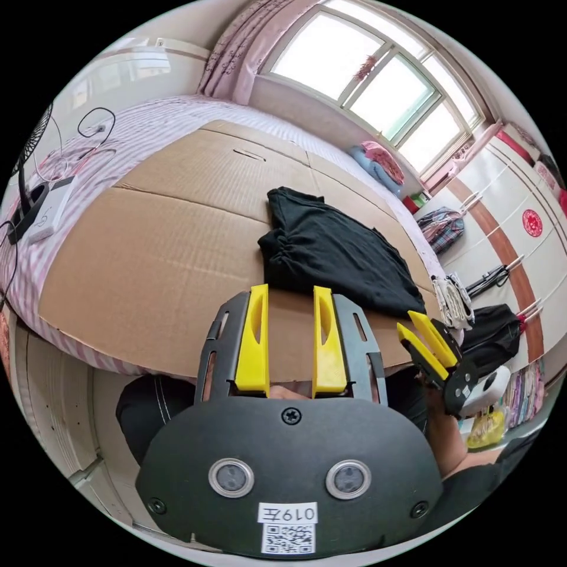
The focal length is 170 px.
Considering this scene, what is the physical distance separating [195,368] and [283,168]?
82.9 centimetres

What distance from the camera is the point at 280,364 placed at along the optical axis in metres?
0.284

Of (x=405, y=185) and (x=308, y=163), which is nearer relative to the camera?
(x=308, y=163)

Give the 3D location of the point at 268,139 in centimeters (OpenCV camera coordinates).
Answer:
(-11.3, -100.2, 84.6)

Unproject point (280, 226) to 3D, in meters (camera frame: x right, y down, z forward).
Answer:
(-0.012, -0.166, 0.427)

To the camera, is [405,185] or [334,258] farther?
[405,185]

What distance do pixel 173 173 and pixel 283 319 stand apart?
1.755ft

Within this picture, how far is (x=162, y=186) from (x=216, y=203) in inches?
6.99

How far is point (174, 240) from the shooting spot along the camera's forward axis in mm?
290

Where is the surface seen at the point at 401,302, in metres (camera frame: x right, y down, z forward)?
(0.407, 0.047, 0.494)

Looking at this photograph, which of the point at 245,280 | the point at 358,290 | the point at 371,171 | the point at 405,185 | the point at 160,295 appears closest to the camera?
the point at 160,295

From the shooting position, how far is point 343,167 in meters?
1.434

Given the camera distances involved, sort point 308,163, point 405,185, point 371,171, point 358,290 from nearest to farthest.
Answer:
point 358,290, point 308,163, point 371,171, point 405,185

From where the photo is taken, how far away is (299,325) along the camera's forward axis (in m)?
0.339

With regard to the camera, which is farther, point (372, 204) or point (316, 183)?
point (372, 204)

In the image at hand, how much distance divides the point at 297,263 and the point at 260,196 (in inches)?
11.17

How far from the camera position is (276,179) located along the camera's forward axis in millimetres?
576

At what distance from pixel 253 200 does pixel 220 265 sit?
258 millimetres

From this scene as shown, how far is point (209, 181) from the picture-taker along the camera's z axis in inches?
16.01

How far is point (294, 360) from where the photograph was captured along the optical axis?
0.300m

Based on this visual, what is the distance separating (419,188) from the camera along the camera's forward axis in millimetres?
2868

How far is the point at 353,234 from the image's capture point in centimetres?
58.5

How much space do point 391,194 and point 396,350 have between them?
2797 mm
